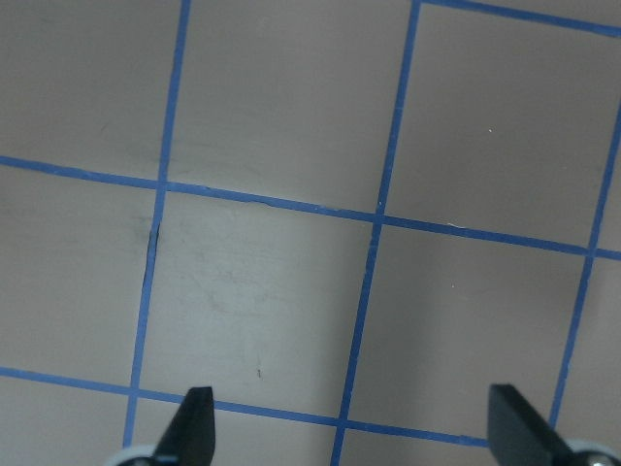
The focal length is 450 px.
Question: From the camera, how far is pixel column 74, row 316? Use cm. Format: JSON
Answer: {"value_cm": 50.3}

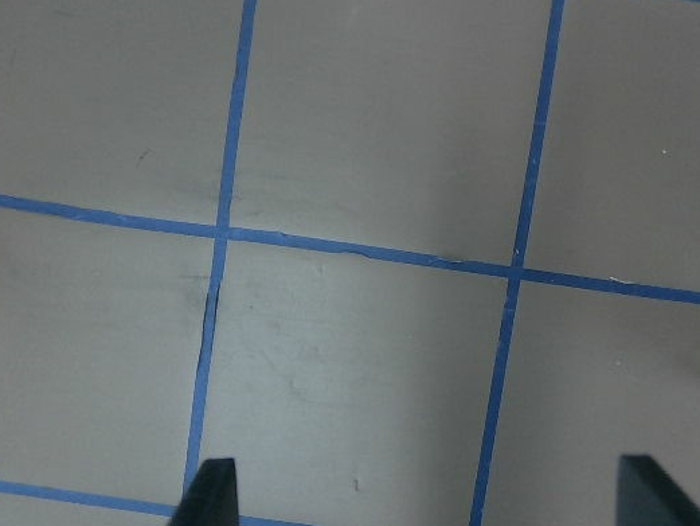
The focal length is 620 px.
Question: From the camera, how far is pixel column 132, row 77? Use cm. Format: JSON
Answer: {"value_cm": 49.8}

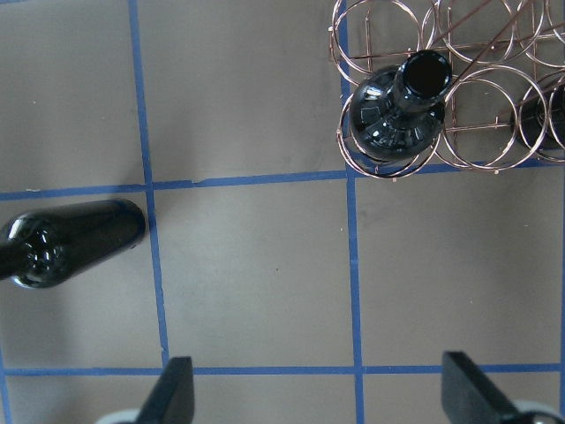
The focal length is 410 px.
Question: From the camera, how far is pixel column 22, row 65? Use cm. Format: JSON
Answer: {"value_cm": 50.2}

